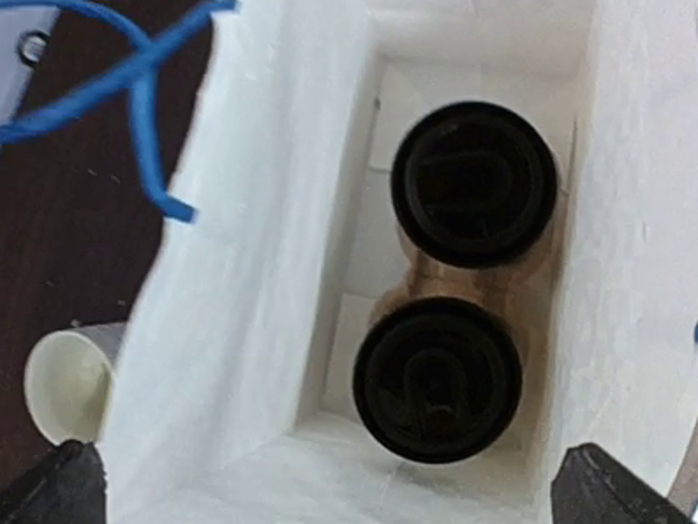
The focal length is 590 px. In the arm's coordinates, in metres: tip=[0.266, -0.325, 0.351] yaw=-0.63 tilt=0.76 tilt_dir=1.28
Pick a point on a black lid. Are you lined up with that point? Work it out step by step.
Black lid: pixel (475, 180)
Going straight down, the gripper lands at: (454, 392)
Error right in the picture: about 0.015 m
Error up in the picture: about 0.106 m
Picture right, in the arm's axes = (cos(yaw), sin(yaw)) = (cos(-0.63), sin(-0.63)) = (0.808, -0.589)
Picture up, in the arm's axes = (-sin(yaw), cos(yaw)) = (0.589, 0.808)
Move = error right * picture right + error up * picture up = 0.015 * (0.808, -0.589) + 0.106 * (0.589, 0.808) = (0.075, 0.077) m
Target = tip + move = (0.266, -0.325) + (0.075, 0.077) = (0.341, -0.248) m
Distance to move = sqrt(0.075^2 + 0.077^2) = 0.107 m
Lined up (within 0.02 m)? 0.107 >= 0.02, so no
